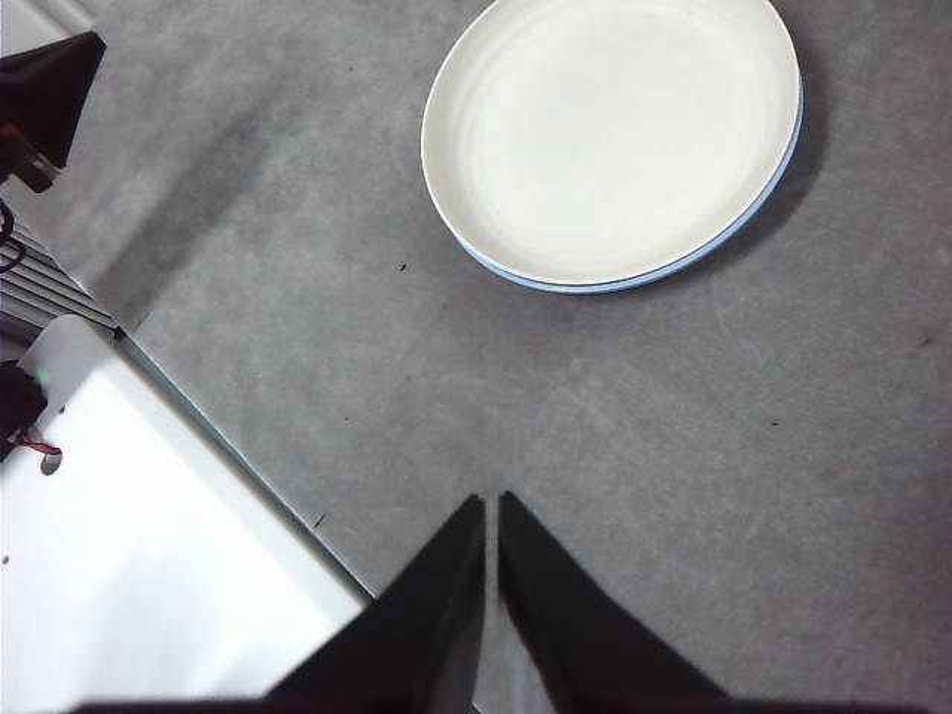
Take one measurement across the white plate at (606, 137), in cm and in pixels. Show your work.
Physical size: about 20.3 cm
Edge pixels: (421, 145), (793, 145)
Size in the image = 793 - 421 = 372 px
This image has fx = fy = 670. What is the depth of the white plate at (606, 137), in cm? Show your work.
Distance from the camera = focal length * physical size / size in the image = 670 * 20.3 / 372 = 36.6 cm
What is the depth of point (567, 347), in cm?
35.9
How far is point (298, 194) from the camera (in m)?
0.471
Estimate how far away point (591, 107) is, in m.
0.397
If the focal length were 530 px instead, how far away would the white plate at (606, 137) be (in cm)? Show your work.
Distance from the camera = focal length * physical size / size in the image = 530 * 20.3 / 372 = 28.9 cm
